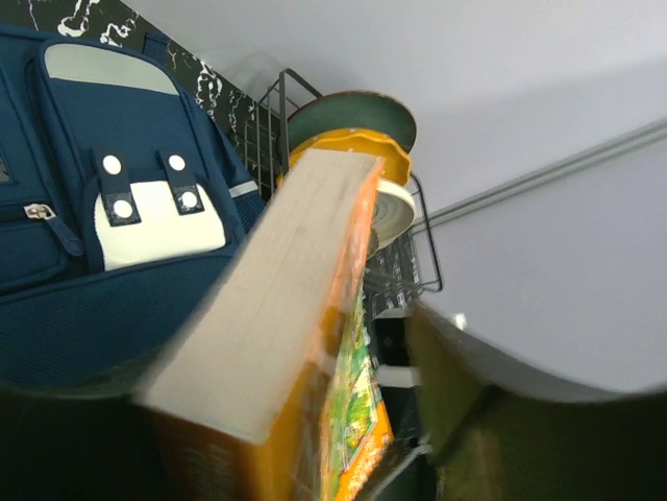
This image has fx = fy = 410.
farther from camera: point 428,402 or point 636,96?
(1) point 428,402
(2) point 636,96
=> 2
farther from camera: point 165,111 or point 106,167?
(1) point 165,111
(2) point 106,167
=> 1
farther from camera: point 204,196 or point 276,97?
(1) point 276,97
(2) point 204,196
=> 1
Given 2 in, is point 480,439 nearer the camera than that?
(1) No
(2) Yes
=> 1
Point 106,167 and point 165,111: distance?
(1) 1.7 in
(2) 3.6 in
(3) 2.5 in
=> 2
